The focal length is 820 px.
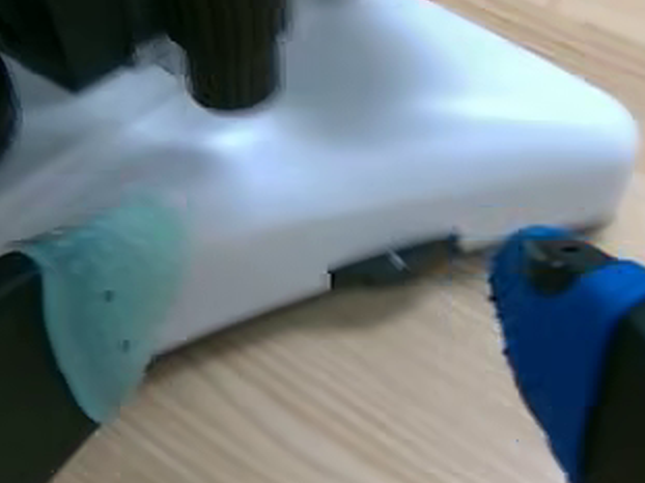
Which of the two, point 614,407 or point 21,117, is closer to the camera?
point 614,407

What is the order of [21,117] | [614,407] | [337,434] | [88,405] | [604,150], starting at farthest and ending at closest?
[604,150], [337,434], [21,117], [88,405], [614,407]

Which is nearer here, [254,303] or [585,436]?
[585,436]

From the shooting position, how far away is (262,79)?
178 millimetres

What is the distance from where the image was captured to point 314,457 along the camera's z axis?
0.22 metres

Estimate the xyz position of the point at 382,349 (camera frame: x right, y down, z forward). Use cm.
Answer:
(1.8, 3.3, 24.6)

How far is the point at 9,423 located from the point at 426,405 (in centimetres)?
14.3

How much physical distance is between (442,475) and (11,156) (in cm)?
13.5

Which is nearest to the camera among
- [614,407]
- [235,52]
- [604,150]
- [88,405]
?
[614,407]

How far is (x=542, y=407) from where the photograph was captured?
4.95 inches

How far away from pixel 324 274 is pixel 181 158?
0.181ft

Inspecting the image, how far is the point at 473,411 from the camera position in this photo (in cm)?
23.0

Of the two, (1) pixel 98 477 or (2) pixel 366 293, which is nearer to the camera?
(1) pixel 98 477

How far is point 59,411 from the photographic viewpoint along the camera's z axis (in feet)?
0.40

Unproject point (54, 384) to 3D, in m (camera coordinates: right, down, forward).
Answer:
(-0.038, 0.021, 0.121)

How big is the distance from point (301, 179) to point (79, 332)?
10.3cm

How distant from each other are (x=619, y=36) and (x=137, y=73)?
23.2cm

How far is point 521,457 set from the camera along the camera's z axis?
0.724 feet

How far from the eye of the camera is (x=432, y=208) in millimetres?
235

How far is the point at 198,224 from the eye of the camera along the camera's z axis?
0.682ft

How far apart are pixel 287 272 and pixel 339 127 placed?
1.70 inches

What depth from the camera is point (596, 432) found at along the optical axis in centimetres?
11.3

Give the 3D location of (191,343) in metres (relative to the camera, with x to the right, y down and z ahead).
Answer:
(-0.039, 0.030, 0.248)
